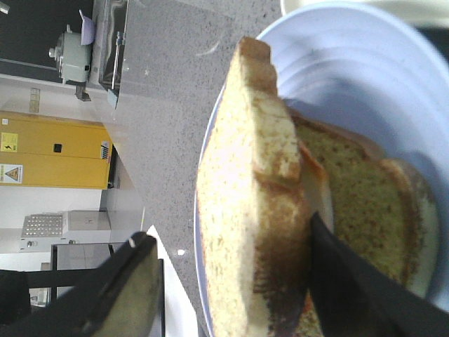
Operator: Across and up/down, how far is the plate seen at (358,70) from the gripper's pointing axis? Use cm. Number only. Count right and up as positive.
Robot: [6.4, 5.2]
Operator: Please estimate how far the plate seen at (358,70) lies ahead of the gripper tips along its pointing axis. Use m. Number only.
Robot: 0.081
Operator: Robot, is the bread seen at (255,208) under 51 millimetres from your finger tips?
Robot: Yes.
